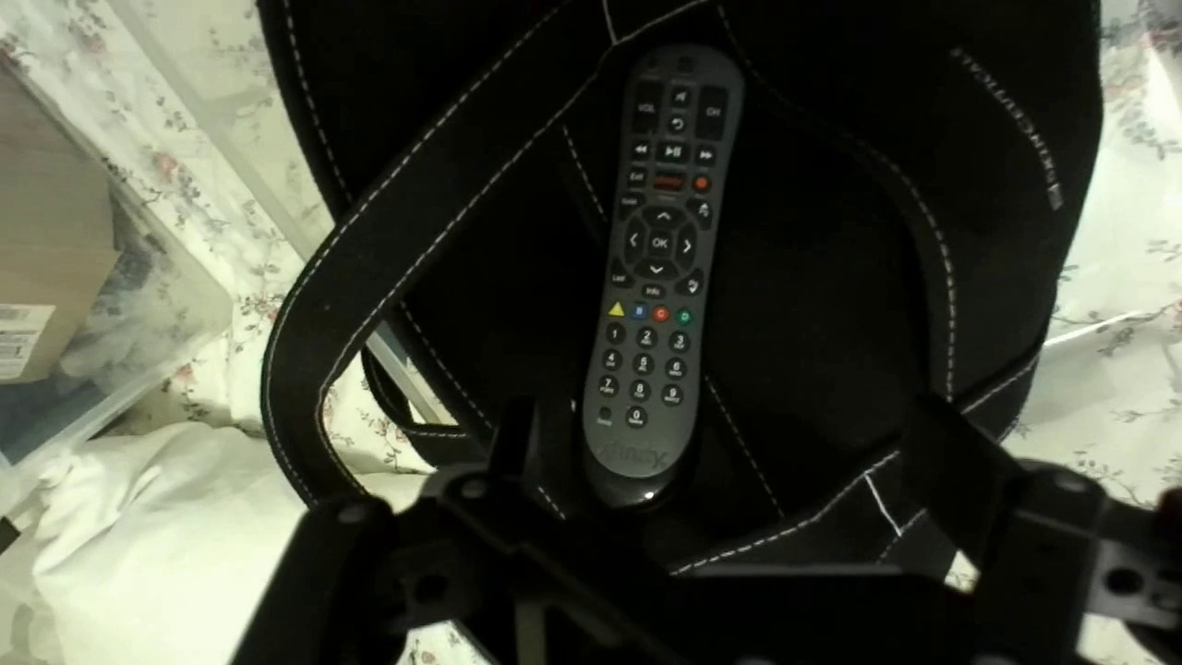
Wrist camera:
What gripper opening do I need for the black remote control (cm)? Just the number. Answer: 4.2
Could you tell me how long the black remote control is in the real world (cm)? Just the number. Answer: 18.6
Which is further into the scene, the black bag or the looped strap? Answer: black bag
